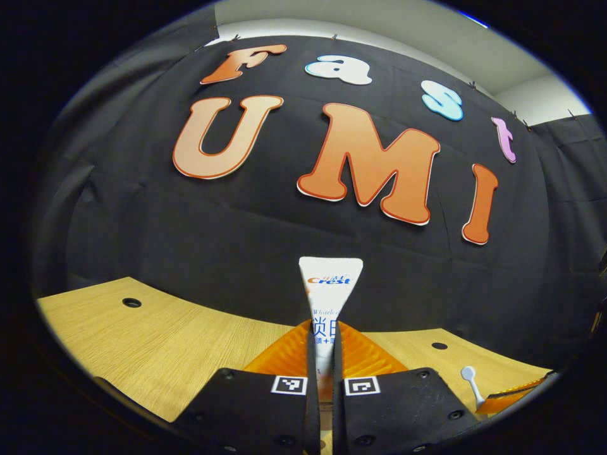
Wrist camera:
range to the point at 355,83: 49.2 cm
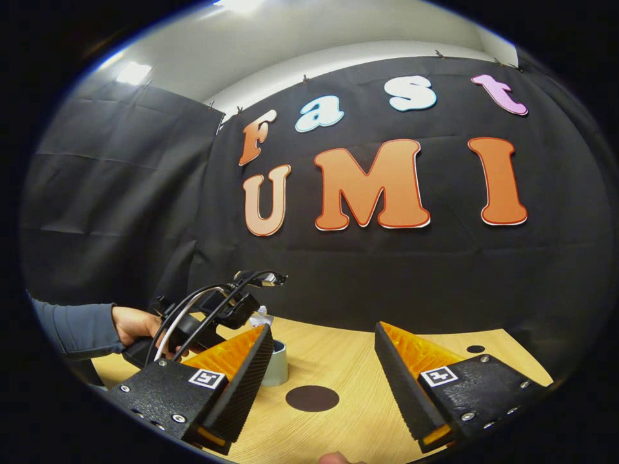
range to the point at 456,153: 44.5 cm
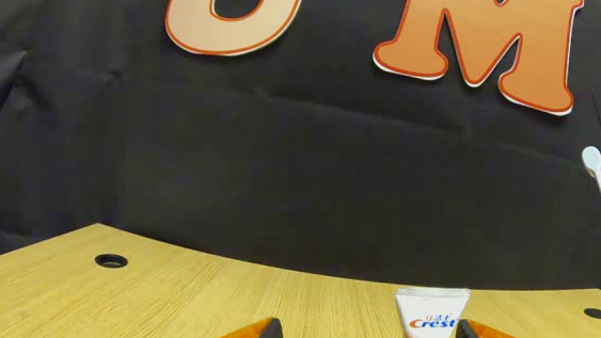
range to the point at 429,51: 50.2 cm
